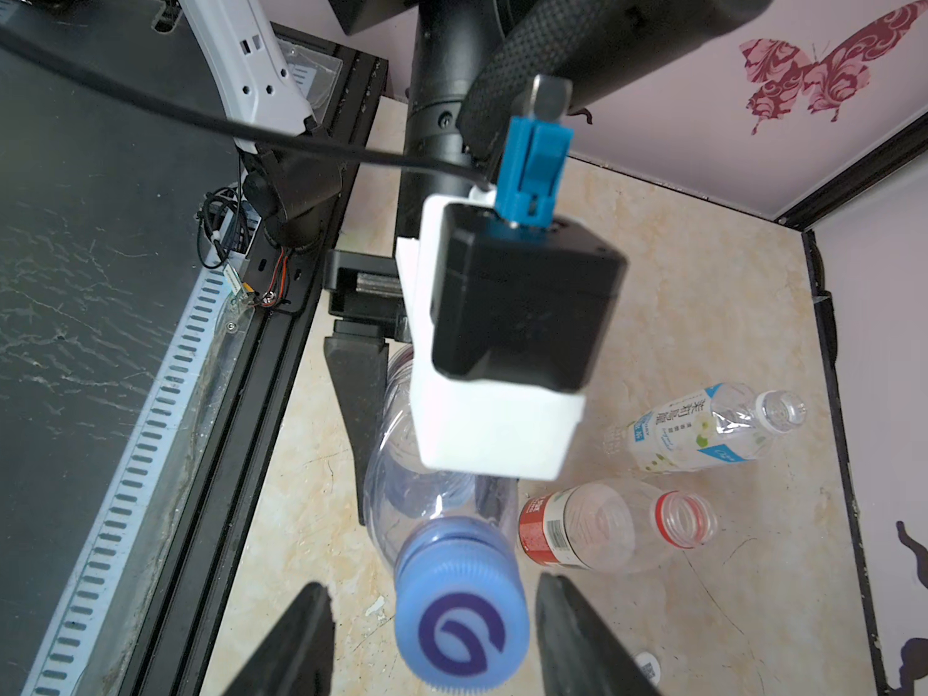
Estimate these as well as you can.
[request] Is the blue cap small enough across to fit a 0.041 metres opening?
A. Yes
B. No
[reply] A
[request] Tell me the distance from the viewpoint to the taller white-green-labelled bottle at (719,426).
A. 0.336 metres
B. 0.666 metres
[reply] A
[request] what is distance of the blue cap to the camera
A. 0.042 metres
B. 0.088 metres
[reply] B
